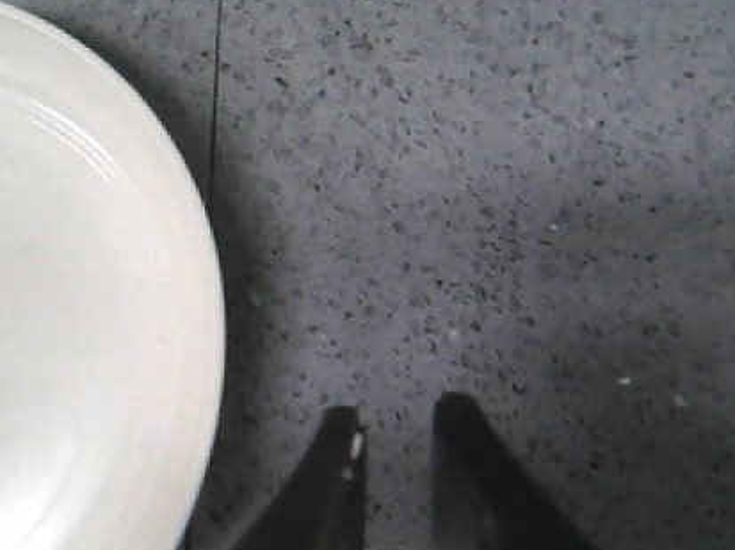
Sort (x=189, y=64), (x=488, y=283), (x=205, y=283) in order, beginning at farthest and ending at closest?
1. (x=189, y=64)
2. (x=488, y=283)
3. (x=205, y=283)

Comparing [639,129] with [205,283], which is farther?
[639,129]

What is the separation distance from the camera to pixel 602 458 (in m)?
0.223

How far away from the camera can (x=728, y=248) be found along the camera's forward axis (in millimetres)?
232

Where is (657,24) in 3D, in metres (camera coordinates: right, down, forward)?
(0.084, -0.072, 0.248)

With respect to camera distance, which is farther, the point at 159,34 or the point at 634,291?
the point at 159,34

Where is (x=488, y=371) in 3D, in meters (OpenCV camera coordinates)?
(0.032, 0.025, 0.230)

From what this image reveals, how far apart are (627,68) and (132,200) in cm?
14.2

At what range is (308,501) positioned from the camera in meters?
0.089

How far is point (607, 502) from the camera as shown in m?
0.221

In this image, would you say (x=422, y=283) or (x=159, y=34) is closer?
(x=422, y=283)

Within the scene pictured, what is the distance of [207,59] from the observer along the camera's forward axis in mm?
255

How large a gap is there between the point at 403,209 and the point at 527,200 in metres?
0.034

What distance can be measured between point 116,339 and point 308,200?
0.206ft

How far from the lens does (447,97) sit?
24.7 cm

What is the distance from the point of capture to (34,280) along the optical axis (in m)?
0.241

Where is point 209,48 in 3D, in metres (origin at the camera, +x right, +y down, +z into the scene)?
(-0.046, -0.066, 0.256)

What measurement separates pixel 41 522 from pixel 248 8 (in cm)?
15.1

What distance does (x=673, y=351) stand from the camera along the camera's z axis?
0.747ft

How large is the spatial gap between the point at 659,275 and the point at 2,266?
177 millimetres

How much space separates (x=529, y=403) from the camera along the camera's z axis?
227 millimetres

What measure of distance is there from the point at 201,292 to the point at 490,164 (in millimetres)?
86

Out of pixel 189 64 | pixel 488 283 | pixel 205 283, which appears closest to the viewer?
pixel 205 283
